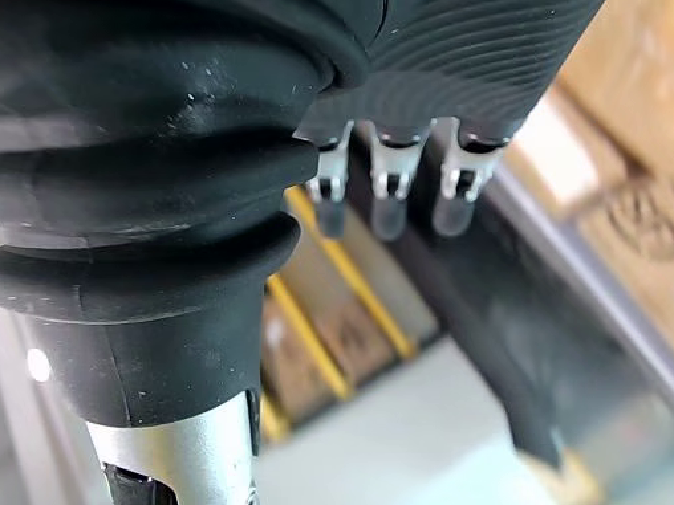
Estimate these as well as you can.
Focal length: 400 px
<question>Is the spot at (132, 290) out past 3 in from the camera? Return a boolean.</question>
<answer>false</answer>
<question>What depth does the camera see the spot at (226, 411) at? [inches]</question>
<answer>~2.8 in</answer>
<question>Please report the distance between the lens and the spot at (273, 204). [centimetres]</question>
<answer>~7.1 cm</answer>
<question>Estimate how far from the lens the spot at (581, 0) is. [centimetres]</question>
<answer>~7.4 cm</answer>
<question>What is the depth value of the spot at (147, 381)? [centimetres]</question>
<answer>~6.2 cm</answer>
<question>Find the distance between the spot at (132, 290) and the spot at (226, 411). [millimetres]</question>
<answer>~30 mm</answer>
